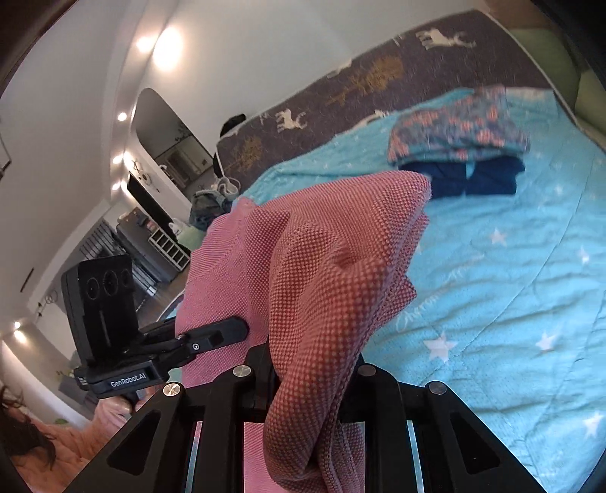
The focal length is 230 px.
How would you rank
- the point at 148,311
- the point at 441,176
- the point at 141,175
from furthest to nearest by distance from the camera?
the point at 148,311 > the point at 141,175 > the point at 441,176

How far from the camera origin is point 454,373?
14.0 cm

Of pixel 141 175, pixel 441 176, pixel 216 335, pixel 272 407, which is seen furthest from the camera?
pixel 141 175

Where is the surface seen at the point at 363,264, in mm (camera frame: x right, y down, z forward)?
(17, -1, 67)

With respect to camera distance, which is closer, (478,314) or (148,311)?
(478,314)

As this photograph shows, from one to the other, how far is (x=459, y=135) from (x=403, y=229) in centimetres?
25.9

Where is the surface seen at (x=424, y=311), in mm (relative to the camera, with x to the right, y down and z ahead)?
(112, 42, 196)

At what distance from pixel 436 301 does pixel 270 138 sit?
1.36 meters

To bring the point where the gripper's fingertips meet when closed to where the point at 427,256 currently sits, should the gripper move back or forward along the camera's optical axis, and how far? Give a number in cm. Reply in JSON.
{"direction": "forward", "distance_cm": 11.0}

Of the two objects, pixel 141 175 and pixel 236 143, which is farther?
pixel 141 175

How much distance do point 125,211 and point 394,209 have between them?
204.35 inches

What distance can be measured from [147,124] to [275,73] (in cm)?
243.6

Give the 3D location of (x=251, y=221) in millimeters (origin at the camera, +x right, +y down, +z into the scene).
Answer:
(-27, -23, 115)

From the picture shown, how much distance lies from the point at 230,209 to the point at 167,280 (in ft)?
11.56

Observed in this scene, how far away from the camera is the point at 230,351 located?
13.6cm

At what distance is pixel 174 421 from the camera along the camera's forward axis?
0.05 meters

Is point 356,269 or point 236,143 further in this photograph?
point 236,143

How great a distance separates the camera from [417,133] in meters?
0.25

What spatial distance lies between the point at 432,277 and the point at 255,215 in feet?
0.62

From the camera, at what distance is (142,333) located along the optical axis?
0.17 m

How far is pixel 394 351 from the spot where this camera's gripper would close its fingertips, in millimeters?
105

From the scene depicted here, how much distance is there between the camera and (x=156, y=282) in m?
4.11

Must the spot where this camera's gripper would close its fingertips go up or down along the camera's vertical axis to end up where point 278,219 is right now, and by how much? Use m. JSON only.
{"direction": "up", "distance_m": 0.059}

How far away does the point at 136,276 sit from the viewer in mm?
3885

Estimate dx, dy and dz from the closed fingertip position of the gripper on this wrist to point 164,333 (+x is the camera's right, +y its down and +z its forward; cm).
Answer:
(-12.1, 2.0, 3.9)

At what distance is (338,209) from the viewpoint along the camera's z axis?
0.285 ft

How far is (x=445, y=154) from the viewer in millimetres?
239
